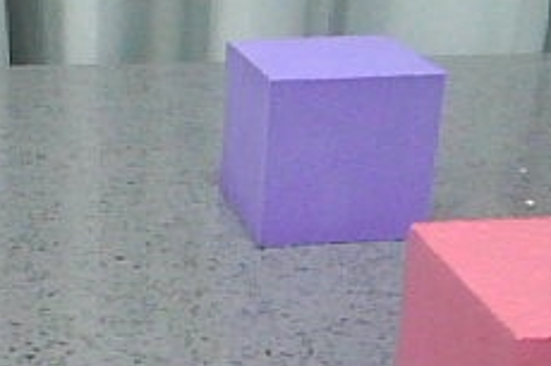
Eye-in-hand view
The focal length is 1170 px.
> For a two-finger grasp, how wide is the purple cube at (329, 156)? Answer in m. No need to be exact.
0.08
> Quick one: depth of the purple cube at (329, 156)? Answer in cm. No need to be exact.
40
